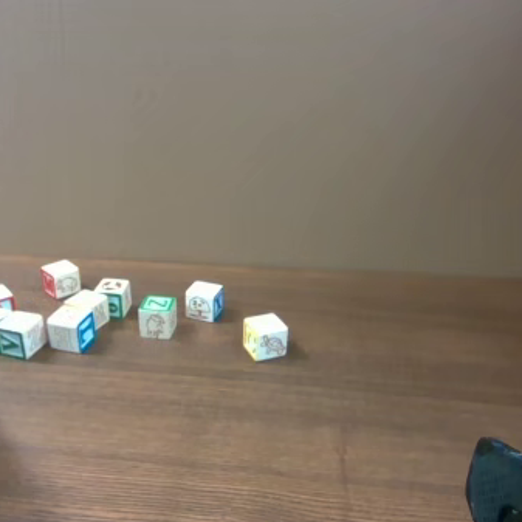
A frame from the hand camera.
Suppose a light puff of air blows the small pale cube at x=267, y=332 slightly toward the camera's left. Do the small pale cube at x=267, y=332 and the pale wooden cube at x=61, y=273 end up further apart or closer together?
Closer together.
If this photo were mirrored top-to-bottom, would the small pale cube at x=267, y=332 appear on the right or left of the pale wooden cube at x=61, y=273?
Right.
